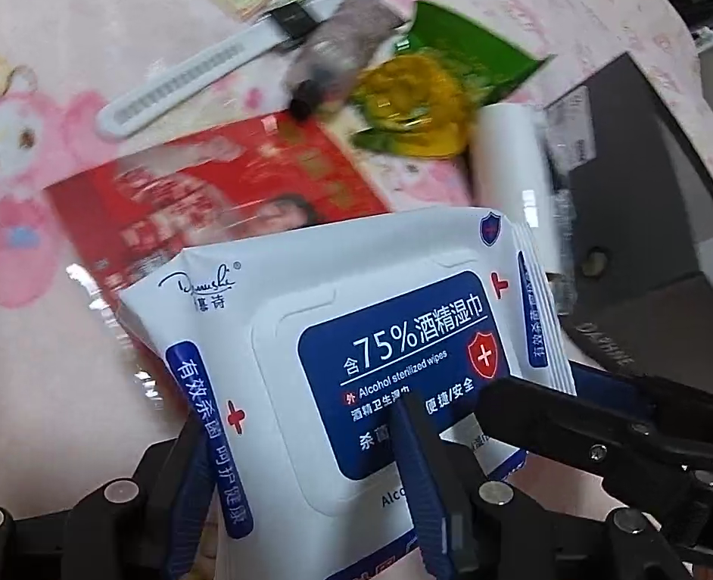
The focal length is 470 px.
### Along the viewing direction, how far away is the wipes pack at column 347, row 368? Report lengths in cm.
12.2 centimeters

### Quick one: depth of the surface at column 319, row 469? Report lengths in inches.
4.4 inches

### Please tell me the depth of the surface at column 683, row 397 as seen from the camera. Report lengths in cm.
14.4 centimeters

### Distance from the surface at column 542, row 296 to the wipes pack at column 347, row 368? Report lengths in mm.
89 millimeters

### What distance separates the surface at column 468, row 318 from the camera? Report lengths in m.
0.149 meters

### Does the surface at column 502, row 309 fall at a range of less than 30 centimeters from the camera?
Yes

